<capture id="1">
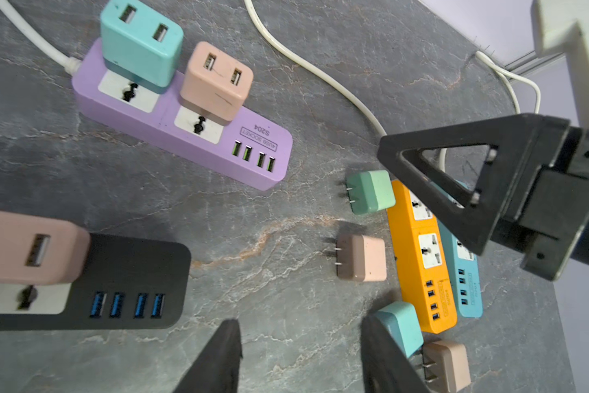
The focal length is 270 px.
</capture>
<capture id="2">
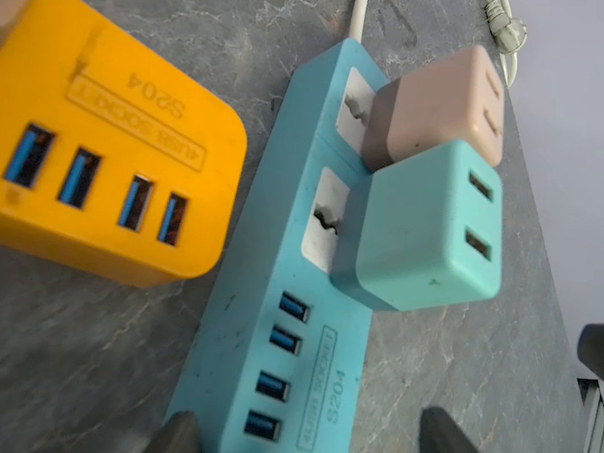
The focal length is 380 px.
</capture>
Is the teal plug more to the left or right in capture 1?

left

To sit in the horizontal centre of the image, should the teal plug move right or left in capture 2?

left

